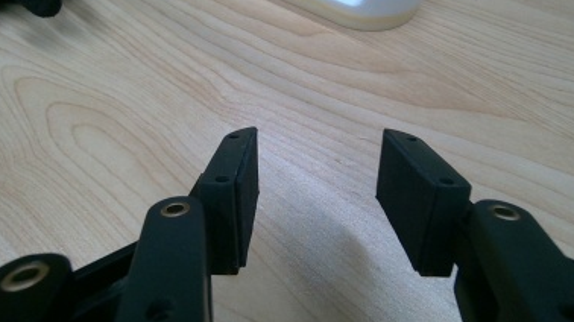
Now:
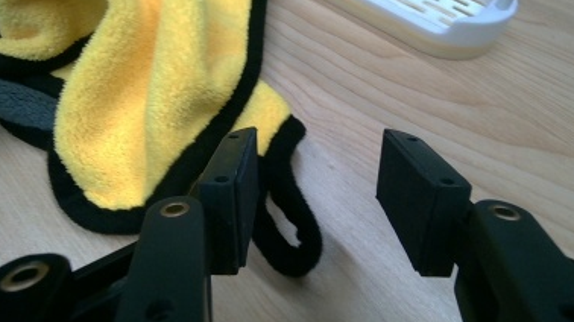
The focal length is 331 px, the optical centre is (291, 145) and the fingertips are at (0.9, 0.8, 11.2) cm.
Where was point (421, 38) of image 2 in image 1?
[341, 13]
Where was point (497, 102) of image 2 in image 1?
[417, 68]
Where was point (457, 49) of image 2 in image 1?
[377, 19]
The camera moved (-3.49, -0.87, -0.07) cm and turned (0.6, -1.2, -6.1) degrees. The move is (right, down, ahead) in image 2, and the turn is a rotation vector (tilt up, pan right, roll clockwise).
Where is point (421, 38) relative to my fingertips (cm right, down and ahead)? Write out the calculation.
In image 1: (341, 13)
Lens distortion: small
With the camera's turn undone = (341, 13) rotated by (-0.6, 1.2, 6.1) degrees = (361, 23)
Disparity in x = 361 - 421 = -60 px
Pixels from centre = 361 - 291 = 70 px
Depth = (focal length · move right - pixels from centre · move ahead) / disparity = (331 · (-3.49) - 70 · (-0.07)) / (-60) = (-1155.19 - (-4.9)) / (-60) = -1150.29 / (-60) = 19.2 cm
Right of the camera = (x - centre x) · depth / focal length = (421 - 291) · 19.2 / 331 = 7.5 cm
Down from the camera = (y - centre y) · depth / focal length = (38 - 145) · 19.2 / 331 = -6.2 cm
From the fingertips = (right, down, depth) - fingertips = (7.5, -6.2, 19.2) - (0.9, 0.8, 11.2) = (6.6, -7.0, 8.0) cm
Is that point where the fingertips would close? no
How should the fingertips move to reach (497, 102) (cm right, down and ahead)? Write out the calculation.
In image 1: (417, 68)
Lens distortion: small
With the camera's turn undone = (417, 68) rotated by (-0.6, 1.2, 6.1) degrees = (432, 85)
Disparity in x = 432 - 497 = -65 px
Pixels from centre = 432 - 291 = 141 px
Depth = (focal length · move right - pixels from centre · move ahead) / disparity = (331 · (-3.49) - 141 · (-0.07)) / (-65) = (-1155.19 - (-9.87)) / (-65) = -1145.32 / (-65) = 17.6 cm
Right of the camera = (x - centre x) · depth / focal length = (497 - 291) · 17.6 / 331 = 11.0 cm
Down from the camera = (y - centre y) · depth / focal length = (102 - 145) · 17.6 / 331 = -2.3 cm
From the fingertips = (right, down, depth) - fingertips = (11.0, -2.3, 17.6) - (0.9, 0.8, 11.2) = (10.1, -3.1, 6.4) cm
Is that point where the fingertips would close? no
